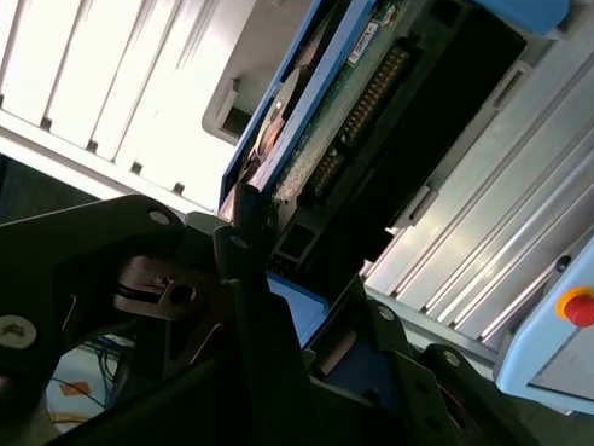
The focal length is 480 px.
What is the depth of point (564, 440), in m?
1.90
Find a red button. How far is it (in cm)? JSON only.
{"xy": [583, 311], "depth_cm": 42.4}
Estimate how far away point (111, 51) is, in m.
0.36
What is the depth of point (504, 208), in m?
0.43
